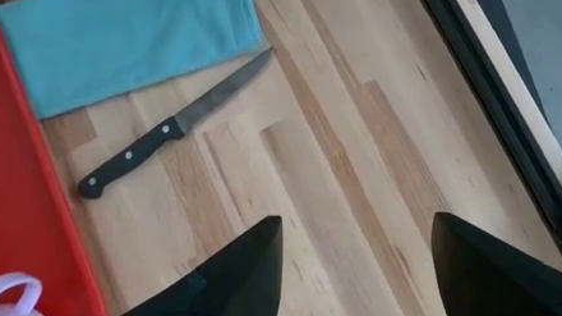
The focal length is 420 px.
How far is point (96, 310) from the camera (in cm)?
33.9
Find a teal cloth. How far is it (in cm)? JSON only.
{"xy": [139, 24], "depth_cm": 38.0}
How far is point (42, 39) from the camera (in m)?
0.381
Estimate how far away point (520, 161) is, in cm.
34.7
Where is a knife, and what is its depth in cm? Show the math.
Location: (171, 131)
Endpoints: (80, 195), (269, 60)
Size in pixels = sqrt((269 - 80)^2 + (195 - 60)^2) = 232 px
Actual size ≈ 20.5 cm
Depth = focal length * actual size / size in pixels = 420 * 20.5 / 232 = 37.1 cm
